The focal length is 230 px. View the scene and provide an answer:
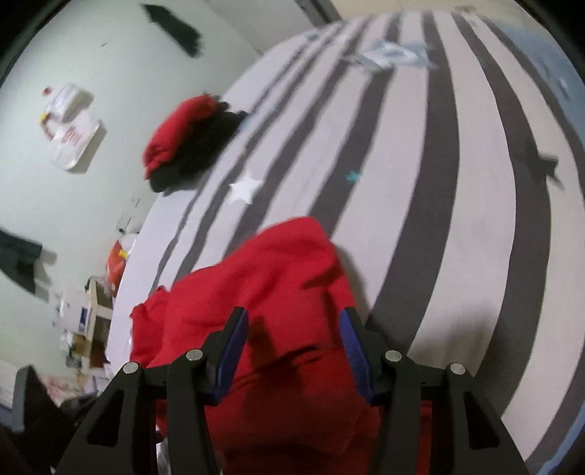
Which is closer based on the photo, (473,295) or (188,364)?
(188,364)

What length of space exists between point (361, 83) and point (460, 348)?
1.284 ft

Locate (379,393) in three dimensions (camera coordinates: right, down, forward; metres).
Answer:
(0.029, 0.047, 0.062)

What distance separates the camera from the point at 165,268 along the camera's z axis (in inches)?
15.11

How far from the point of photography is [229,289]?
18.1 centimetres

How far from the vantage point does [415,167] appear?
0.189m

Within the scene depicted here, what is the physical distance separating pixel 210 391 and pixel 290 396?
63 mm

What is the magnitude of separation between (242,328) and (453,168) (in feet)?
0.730

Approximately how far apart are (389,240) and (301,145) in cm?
19.4

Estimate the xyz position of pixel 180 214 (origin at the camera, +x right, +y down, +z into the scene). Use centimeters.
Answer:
(-23.5, -8.5, 43.0)

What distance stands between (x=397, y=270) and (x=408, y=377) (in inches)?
4.74

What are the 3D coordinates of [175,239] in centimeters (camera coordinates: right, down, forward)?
(-22.6, -3.0, 39.8)

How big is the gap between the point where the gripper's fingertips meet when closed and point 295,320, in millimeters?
11

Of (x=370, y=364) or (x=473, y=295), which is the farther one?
(x=473, y=295)

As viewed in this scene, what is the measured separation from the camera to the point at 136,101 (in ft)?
3.859

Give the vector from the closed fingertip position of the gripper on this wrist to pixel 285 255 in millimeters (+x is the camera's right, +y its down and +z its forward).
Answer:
(-7, -36, 55)

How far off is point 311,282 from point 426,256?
0.096 meters

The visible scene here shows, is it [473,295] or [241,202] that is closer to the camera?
[473,295]

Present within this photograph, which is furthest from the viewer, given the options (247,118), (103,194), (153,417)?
(103,194)

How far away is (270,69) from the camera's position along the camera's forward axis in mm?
545

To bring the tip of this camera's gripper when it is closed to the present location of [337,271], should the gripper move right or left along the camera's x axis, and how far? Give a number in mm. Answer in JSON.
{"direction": "right", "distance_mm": 33}

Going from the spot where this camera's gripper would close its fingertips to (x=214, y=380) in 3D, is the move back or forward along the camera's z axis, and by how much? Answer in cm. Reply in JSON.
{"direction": "back", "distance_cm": 6.1}

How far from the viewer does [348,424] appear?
9.7 centimetres

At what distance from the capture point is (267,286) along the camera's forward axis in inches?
6.64

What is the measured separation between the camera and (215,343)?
8.6 cm

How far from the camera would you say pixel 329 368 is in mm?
119

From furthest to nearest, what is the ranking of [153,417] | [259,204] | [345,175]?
[259,204], [345,175], [153,417]
